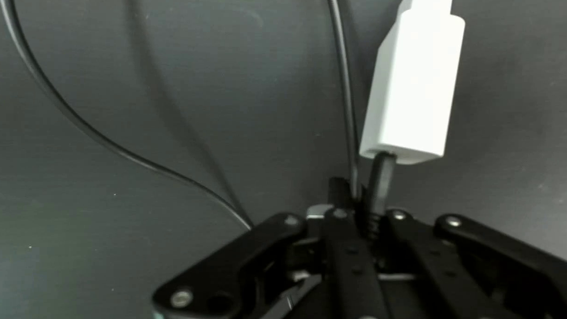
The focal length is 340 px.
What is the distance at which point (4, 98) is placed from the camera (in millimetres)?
241

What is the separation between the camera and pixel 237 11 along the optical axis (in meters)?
0.185

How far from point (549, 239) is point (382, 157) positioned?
156 millimetres

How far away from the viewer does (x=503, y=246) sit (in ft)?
0.351

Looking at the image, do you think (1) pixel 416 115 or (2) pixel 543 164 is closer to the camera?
(1) pixel 416 115

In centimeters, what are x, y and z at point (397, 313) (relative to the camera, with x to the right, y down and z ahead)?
(2.8, 3.8, 8.3)

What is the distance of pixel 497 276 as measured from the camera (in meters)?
0.106

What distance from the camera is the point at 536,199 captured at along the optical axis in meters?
0.204

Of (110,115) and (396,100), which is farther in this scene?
(110,115)

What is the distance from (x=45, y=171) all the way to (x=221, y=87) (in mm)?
167

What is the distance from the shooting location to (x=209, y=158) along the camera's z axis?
0.234 m

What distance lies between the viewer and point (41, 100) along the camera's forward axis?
236 millimetres

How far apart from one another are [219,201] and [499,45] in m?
0.194

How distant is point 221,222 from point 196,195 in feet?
0.092

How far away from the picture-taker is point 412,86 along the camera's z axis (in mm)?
131

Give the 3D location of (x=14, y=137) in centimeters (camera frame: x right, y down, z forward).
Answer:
(-20.0, -1.6, 25.6)

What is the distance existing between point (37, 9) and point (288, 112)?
0.531 feet

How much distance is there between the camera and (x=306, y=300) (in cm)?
8.8

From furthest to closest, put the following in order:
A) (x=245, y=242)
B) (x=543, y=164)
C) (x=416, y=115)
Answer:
(x=543, y=164)
(x=416, y=115)
(x=245, y=242)

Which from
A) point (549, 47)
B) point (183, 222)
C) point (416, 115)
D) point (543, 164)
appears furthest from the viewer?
point (183, 222)

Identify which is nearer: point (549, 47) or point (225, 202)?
point (549, 47)

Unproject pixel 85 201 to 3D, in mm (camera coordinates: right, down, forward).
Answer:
(-159, 34, 275)

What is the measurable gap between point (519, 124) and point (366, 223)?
0.382 ft
